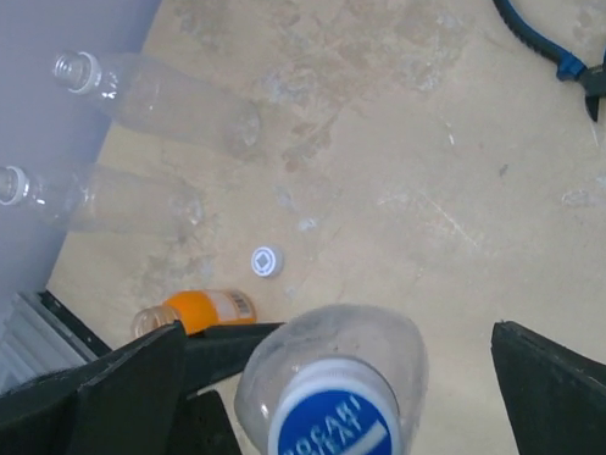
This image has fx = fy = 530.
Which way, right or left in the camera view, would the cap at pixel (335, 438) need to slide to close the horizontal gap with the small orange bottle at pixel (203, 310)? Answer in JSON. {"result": "left"}
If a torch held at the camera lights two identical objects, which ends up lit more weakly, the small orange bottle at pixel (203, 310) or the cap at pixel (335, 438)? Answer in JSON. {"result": "the small orange bottle"}
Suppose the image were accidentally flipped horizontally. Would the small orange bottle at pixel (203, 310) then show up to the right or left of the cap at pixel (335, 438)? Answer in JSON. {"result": "right"}
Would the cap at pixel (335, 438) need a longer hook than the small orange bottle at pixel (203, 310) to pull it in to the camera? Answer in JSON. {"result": "no"}
